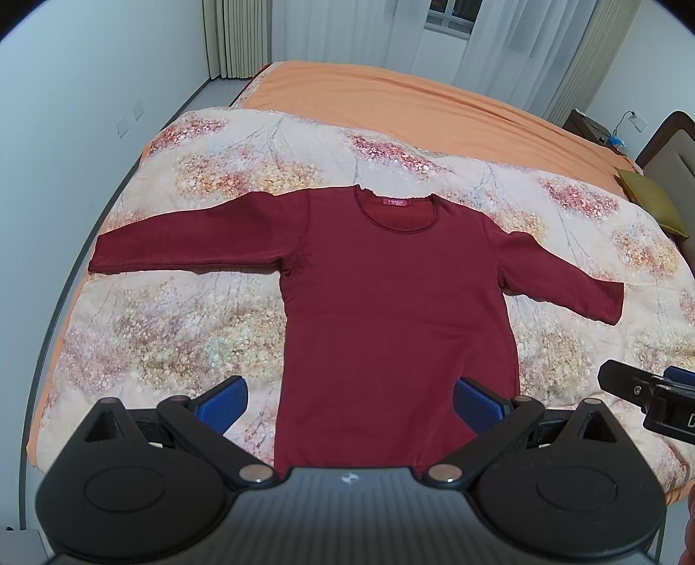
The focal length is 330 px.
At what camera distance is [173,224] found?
0.526m

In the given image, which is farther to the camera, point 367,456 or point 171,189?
point 171,189

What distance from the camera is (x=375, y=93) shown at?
1.065 metres

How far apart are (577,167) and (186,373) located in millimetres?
1569

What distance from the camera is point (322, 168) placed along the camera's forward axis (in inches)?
24.93

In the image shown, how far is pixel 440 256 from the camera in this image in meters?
0.579

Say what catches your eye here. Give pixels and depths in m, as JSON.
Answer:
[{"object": "dark red shirt", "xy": [391, 304], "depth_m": 0.532}]

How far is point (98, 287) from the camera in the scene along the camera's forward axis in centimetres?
47.0

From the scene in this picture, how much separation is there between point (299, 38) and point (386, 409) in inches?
103.62

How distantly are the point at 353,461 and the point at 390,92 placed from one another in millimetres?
1258

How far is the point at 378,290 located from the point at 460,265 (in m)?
0.168

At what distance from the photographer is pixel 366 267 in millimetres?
553

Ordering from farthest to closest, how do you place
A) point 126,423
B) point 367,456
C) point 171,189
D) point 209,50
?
point 209,50 > point 171,189 > point 367,456 > point 126,423

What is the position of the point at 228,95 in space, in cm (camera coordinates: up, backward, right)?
(158.4, -198.8, -94.4)

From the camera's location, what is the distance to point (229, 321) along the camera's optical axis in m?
0.476

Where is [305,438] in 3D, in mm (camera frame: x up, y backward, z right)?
(-192, -418, -63)

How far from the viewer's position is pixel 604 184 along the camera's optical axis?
1072 millimetres

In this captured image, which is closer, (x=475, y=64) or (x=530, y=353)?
(x=530, y=353)
